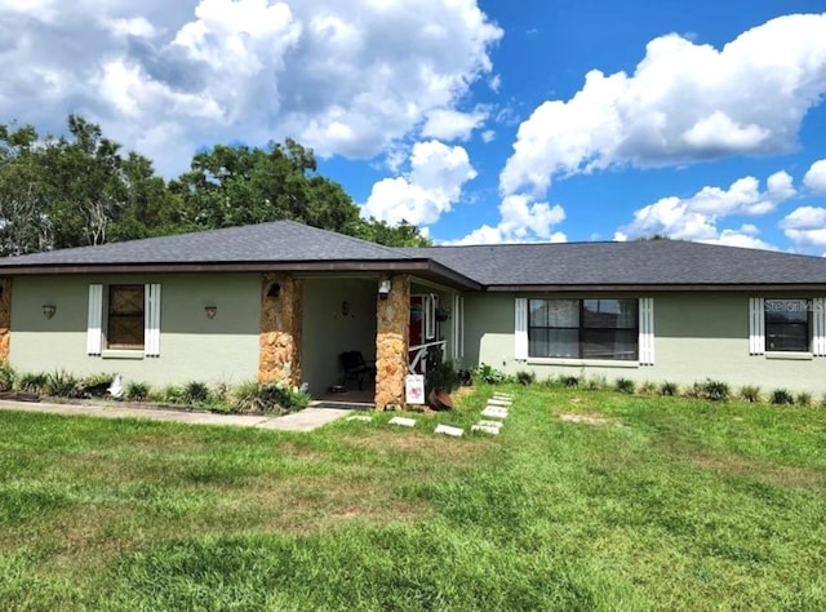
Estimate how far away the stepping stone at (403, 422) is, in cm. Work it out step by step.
Edges: (389, 419), (415, 423)
Physical size ≈ 38.1 cm
Apparent size = √((415 − 389)² + (423 − 419)²) = 26 px
Focal length ≈ 520 px
Depth = focal length × physical size ÷ apparent size = 520 × 38.1 ÷ 26 = 762.0 cm
